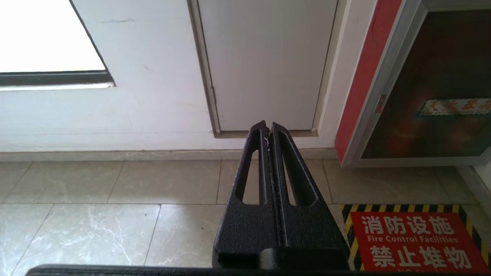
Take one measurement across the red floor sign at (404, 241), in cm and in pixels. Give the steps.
Physical size: about 50.8 cm
Opposite edges: (357, 241), (473, 242)
Apparent size = sqrt((473 - 357)^2 + (242 - 241)^2) = 116 px
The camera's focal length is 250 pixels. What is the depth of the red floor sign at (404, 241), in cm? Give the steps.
Distance = focal length * physical size / apparent size = 250 * 50.8 / 116 = 109.5 cm
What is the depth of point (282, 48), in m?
1.021
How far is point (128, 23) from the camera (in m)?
0.930
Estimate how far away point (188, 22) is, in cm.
92.5
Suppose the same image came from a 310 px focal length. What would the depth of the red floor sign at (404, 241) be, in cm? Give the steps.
Distance = focal length * physical size / apparent size = 310 * 50.8 / 116 = 135.8 cm
